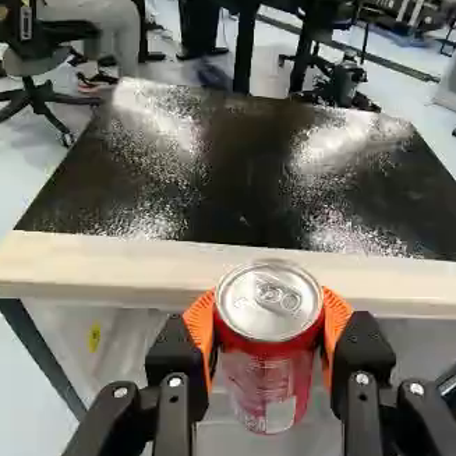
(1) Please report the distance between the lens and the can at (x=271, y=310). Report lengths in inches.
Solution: It's about 6.6 inches away.
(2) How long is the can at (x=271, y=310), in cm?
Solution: I'd guess 10.5 centimeters.
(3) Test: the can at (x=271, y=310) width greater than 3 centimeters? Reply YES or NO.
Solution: YES
